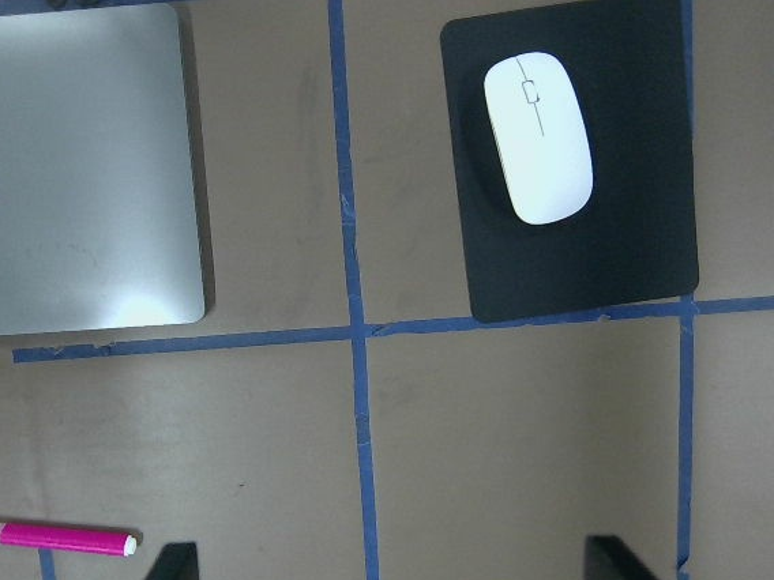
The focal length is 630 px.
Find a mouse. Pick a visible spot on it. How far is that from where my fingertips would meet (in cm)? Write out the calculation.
Where the fingertips would meet: pixel (388, 557), depth ~ 16.0 cm
Mouse: pixel (538, 136), depth ~ 41.2 cm
Forward = object depth - fingertip depth = 41.2 - 16.0 = 25.2 cm
Right of the fingertips ~ 11.5 cm
Down from the fingertips ~ -18.1 cm
Total distance = sqrt(forward**2 + right**2 + down**2) = sqrt(25.2**2 + 11.5**2 + (-18.1)**2) = 33.1 cm
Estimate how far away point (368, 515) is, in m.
0.475
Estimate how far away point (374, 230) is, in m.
0.445
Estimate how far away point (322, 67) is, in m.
0.430
